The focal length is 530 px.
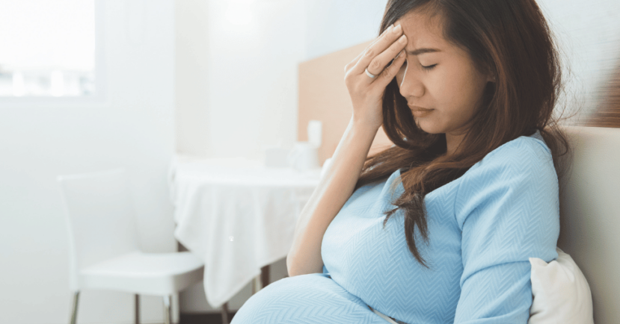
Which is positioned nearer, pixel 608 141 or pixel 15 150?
pixel 608 141

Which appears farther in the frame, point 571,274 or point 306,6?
point 306,6

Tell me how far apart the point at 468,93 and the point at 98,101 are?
7.79ft

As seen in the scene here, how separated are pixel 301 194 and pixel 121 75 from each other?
1261mm

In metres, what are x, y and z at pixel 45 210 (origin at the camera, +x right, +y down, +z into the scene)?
(-1.31, 0.24, 2.67)

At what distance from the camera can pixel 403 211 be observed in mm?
890

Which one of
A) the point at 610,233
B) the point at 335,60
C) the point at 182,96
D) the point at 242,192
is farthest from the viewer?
the point at 182,96

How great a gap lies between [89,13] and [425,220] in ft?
8.68

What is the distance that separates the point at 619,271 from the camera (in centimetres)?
71

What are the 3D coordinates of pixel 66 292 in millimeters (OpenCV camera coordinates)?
(-1226, 659, 2695)

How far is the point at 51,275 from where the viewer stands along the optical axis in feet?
8.83

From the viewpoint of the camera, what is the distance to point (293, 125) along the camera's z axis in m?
3.45

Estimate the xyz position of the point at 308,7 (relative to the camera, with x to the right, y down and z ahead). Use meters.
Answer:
(-0.01, -0.97, 3.30)

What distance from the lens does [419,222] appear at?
85cm

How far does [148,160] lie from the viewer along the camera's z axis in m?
2.69

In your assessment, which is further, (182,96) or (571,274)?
(182,96)

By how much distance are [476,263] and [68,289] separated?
2.47 meters

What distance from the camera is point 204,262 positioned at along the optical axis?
2.20 meters

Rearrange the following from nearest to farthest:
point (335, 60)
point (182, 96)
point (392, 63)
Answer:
1. point (392, 63)
2. point (335, 60)
3. point (182, 96)

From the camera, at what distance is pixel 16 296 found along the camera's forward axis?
8.78 feet

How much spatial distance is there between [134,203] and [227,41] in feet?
3.91

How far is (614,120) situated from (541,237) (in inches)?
10.6

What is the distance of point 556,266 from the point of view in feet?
2.36
